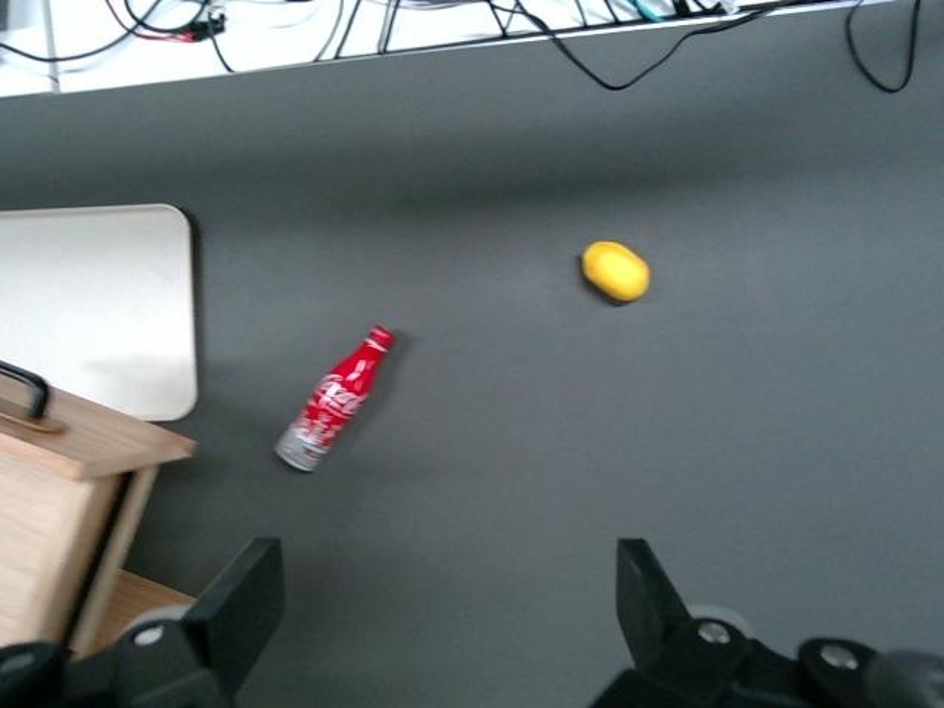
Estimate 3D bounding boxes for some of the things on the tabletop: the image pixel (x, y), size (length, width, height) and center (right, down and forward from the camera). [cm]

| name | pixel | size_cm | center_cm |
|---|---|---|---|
| yellow lemon | [617, 270] | [8.2, 5.4, 4.2] | [16.7, -9.7, 66.7] |

